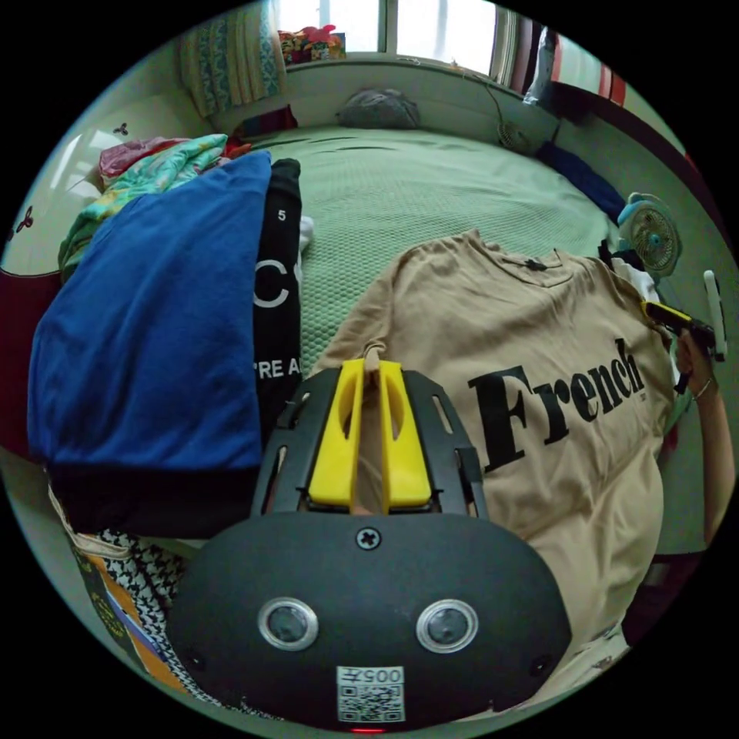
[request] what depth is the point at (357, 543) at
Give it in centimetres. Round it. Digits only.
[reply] 5
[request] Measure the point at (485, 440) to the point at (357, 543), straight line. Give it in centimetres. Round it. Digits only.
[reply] 18
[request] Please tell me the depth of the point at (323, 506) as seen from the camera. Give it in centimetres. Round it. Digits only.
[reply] 6
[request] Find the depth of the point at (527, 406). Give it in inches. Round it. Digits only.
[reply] 7
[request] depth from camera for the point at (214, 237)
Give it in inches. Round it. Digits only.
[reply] 5
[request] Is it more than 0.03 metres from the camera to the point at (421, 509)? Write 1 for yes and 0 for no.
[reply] 1
